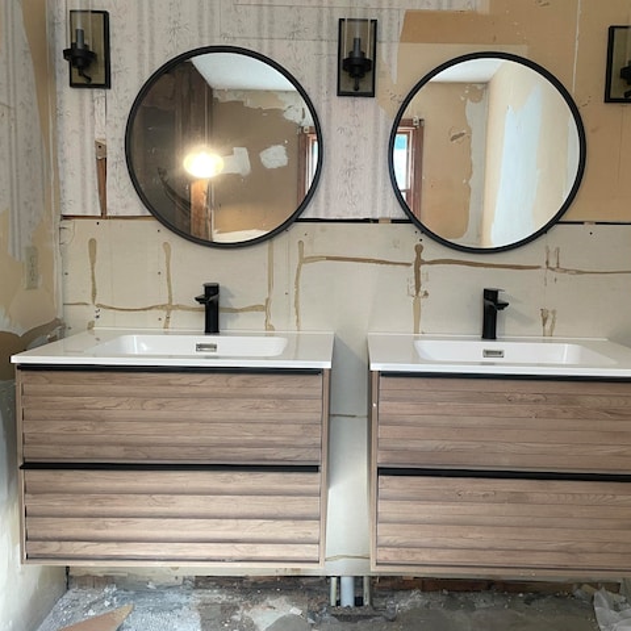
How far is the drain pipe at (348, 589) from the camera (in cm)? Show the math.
Edges: (347, 576), (347, 607)
True size ≈ 11.1 cm
Apparent size = 607 − 576 = 31 px
Focal length ≈ 570 px
Distance = focal length × true size / apparent size = 570 × 11.1 / 31 = 204.1 cm
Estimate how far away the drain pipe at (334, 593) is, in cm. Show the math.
Edges: (333, 576), (333, 607)
True size ≈ 10.9 cm
Apparent size = 607 − 576 = 31 px
Distance = focal length × true size / apparent size = 570 × 10.9 / 31 = 200.4 cm
